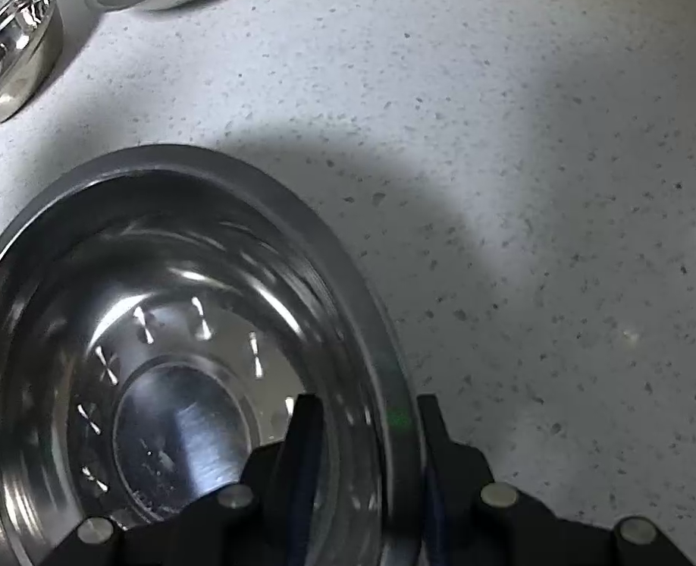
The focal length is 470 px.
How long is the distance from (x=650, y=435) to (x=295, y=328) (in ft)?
0.368

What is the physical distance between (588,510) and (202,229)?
0.141 m

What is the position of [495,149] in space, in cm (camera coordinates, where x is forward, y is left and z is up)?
(14.7, -5.0, 4.5)

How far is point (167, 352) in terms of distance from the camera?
14.3 cm

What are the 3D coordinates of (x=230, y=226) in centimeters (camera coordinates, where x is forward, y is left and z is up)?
(12.2, 3.2, 1.5)

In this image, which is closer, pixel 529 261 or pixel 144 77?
pixel 529 261

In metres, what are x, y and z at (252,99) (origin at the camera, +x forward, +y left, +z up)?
(0.173, 0.039, 0.073)

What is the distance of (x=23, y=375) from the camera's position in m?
0.134

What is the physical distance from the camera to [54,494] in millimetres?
132

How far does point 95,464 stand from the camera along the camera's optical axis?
13.8cm

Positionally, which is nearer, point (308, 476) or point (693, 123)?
point (308, 476)

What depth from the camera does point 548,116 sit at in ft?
0.478

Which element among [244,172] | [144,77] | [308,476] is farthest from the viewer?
[144,77]

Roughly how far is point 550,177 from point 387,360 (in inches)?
3.54

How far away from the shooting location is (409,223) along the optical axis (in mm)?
145

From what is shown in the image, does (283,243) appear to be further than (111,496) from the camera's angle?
No

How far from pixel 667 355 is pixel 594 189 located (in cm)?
5.9

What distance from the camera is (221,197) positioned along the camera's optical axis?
0.374 feet

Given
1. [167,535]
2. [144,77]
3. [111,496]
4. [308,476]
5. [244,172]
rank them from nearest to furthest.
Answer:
[167,535] < [308,476] < [244,172] < [111,496] < [144,77]

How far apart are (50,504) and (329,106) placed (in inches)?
7.16

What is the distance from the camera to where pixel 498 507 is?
0.070 metres

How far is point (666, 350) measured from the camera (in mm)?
117

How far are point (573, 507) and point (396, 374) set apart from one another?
75 millimetres
